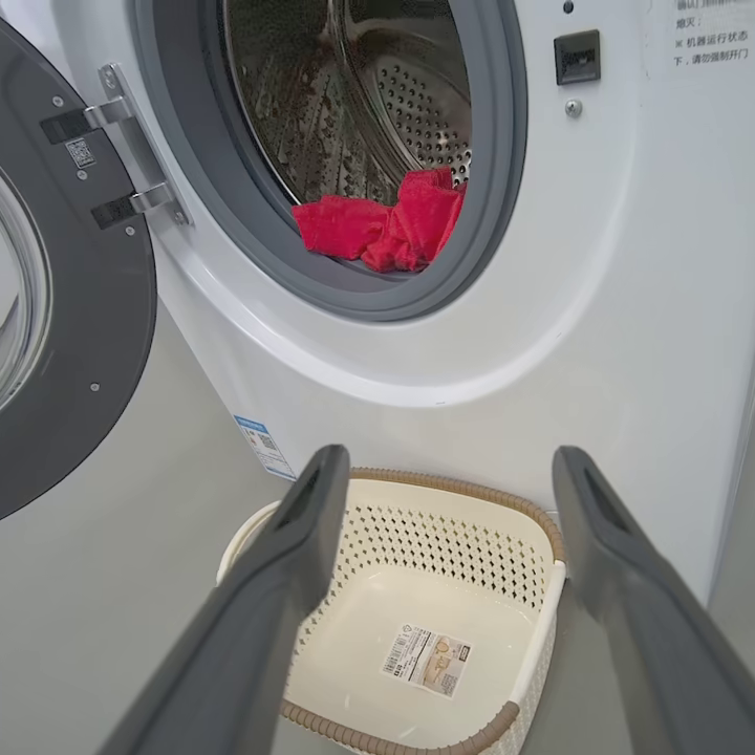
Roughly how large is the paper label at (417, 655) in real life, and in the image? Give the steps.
Physical size ≈ 8.1 cm
Endpoints: (392, 646), (462, 672)
Size in the image = √((462 - 392)² + (672 - 646)²) = 75 px
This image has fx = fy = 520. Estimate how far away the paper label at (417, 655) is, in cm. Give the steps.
Depth = focal length · physical size / size in the image = 520 · 8.1 / 75 = 56.2 cm
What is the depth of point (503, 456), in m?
0.466
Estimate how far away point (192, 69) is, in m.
0.440
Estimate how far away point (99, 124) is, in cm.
44.6
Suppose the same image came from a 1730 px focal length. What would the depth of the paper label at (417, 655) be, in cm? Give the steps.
Depth = focal length · physical size / size in the image = 1730 · 8.1 / 75 = 186.8 cm
